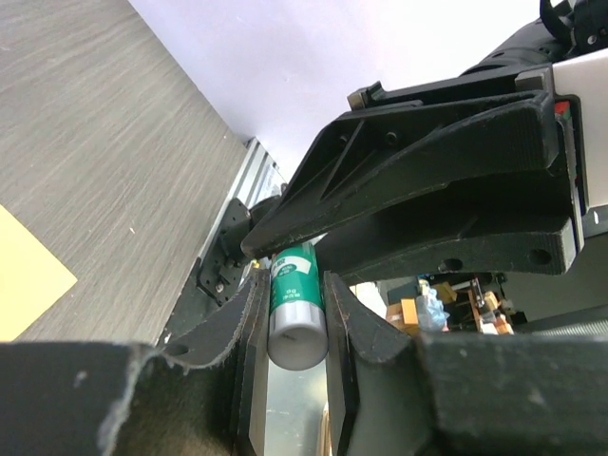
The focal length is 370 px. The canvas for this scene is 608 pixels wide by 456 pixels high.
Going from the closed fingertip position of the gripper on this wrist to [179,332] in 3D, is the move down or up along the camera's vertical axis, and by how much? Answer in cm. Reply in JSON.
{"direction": "down", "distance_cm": 10.7}

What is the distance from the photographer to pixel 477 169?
128 millimetres

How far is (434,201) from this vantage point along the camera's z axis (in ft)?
0.556

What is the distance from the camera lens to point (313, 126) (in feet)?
2.567

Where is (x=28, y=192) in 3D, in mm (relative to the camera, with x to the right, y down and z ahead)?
(-272, -37, 364)

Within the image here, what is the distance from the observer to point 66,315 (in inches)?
13.85

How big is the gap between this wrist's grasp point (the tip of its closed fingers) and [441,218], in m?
0.067

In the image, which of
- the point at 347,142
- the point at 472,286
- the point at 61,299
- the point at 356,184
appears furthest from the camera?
the point at 472,286

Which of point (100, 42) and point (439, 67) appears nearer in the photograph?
point (100, 42)

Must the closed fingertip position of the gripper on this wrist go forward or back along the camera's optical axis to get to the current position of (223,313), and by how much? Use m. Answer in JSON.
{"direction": "back", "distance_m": 0.053}

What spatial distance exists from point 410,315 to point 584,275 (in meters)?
2.423

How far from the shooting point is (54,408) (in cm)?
3.0

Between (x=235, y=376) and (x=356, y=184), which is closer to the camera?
(x=235, y=376)

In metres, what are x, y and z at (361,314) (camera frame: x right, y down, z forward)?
(0.014, 0.021, 0.094)

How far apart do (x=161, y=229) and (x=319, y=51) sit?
1.411 ft

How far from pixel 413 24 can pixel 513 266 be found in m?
0.610

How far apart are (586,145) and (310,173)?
108 mm

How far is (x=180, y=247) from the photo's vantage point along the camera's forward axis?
50.9 centimetres

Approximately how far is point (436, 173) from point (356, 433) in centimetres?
9.3

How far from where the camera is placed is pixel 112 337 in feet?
1.254

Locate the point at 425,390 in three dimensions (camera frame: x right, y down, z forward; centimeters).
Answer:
(1.3, 1.7, 3.9)

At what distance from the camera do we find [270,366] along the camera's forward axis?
57.4cm

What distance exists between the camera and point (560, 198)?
0.133 metres

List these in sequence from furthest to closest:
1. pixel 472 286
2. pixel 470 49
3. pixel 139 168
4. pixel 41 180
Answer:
pixel 472 286 > pixel 470 49 > pixel 139 168 > pixel 41 180

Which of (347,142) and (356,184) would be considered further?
(347,142)

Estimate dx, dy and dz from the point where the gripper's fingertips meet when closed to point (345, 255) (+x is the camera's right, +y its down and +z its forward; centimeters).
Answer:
(2.2, -0.7, 1.9)

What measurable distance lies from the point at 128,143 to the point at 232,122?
0.997 ft
